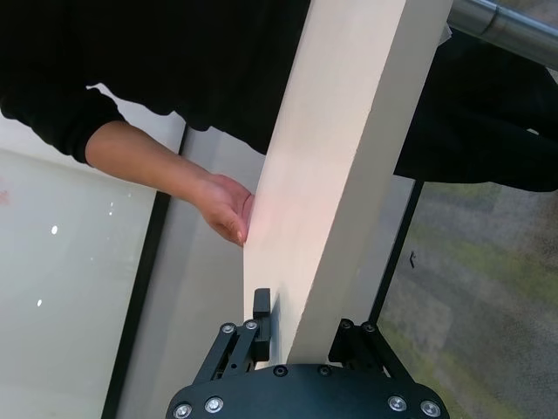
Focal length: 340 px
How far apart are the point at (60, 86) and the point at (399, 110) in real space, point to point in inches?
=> They're about 22.6 in apart.
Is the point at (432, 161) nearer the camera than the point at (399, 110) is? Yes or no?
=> no
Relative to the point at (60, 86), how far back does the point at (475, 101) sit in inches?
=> by 6.6 in
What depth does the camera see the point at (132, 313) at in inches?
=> The depth is 52.8 in.
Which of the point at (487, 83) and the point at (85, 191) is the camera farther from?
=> Looks like the point at (85, 191).
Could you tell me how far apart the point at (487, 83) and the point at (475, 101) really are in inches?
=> They're about 1.6 in apart.
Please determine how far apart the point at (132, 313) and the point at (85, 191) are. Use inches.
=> It's about 19.8 in.
